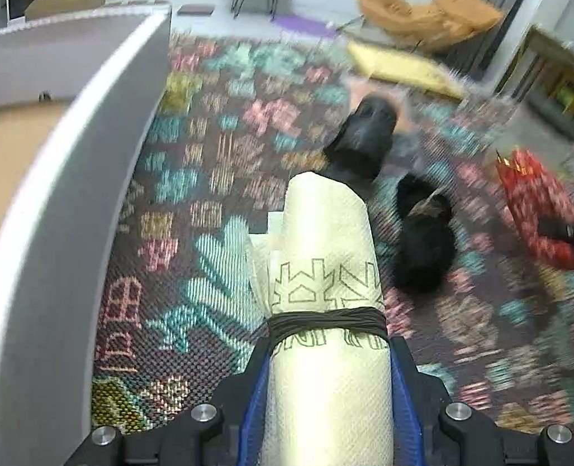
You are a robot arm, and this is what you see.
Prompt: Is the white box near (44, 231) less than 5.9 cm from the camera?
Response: nope

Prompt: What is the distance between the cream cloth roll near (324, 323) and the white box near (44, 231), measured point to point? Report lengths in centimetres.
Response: 11.8 cm

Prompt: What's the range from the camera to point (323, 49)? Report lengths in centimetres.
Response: 53.4 cm

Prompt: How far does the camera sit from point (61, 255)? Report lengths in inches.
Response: 5.3 in

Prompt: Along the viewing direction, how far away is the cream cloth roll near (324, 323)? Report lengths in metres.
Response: 0.111 m

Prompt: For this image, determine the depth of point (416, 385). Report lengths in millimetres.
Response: 84 mm

